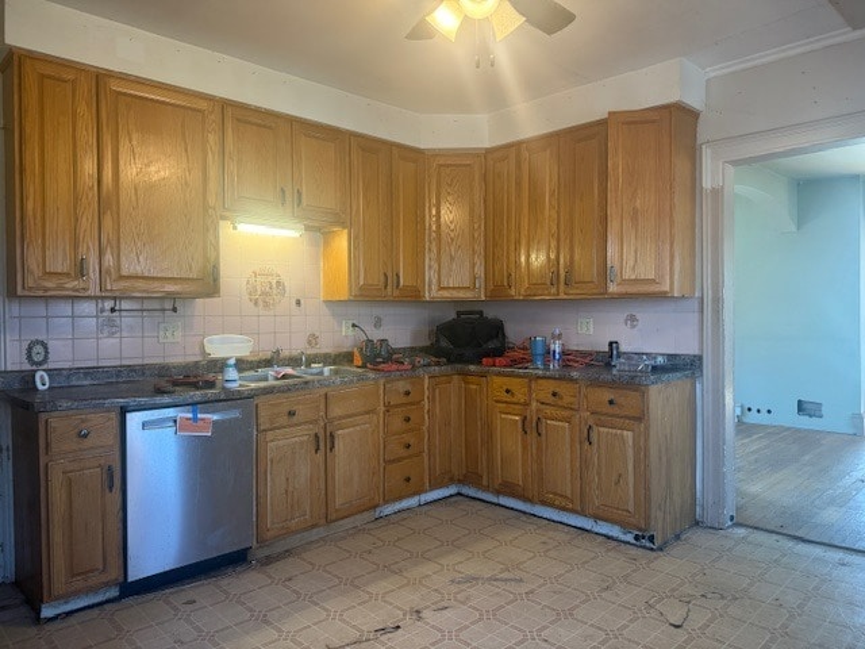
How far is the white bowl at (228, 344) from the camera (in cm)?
340.6
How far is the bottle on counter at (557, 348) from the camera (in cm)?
389.5
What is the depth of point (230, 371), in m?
2.986
